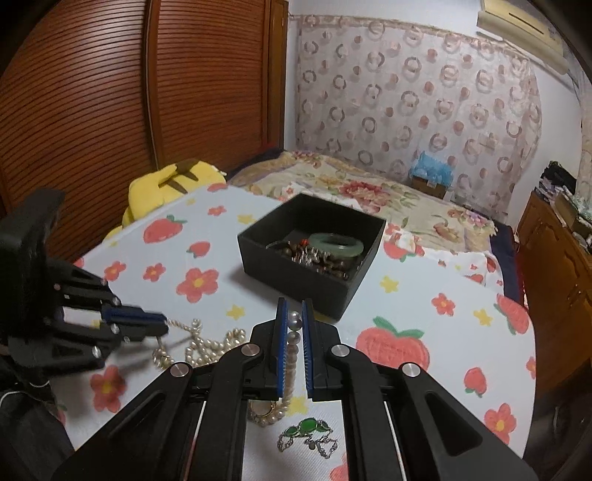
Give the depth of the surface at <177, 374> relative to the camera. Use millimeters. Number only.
62

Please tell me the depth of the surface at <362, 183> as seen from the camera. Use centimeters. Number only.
120.6

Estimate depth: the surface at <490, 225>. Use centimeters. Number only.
93.3

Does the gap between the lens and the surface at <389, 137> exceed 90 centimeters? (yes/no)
yes

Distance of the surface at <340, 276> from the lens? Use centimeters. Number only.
25.3

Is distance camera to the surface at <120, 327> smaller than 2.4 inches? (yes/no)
no

